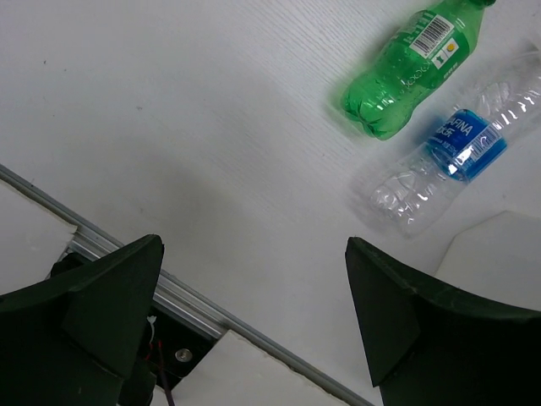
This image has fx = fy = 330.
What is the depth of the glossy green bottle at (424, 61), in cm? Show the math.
Real size ≈ 5.6 cm
Opposite edges: (396, 35), (445, 80)
Apparent size = sqrt((445 - 396)^2 + (80 - 35)^2) = 67 px
Depth = focal length * real size / apparent size = 330 * 5.6 / 67 = 27.6 cm
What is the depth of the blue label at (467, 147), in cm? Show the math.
Real size ≈ 5.3 cm
Opposite edges: (444, 123), (485, 167)
Apparent size = sqrt((485 - 444)^2 + (167 - 123)^2) = 60 px
Depth = focal length * real size / apparent size = 330 * 5.3 / 60 = 29.1 cm
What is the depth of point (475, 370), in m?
0.06
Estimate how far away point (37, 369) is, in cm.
6.9
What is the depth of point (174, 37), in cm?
30.4
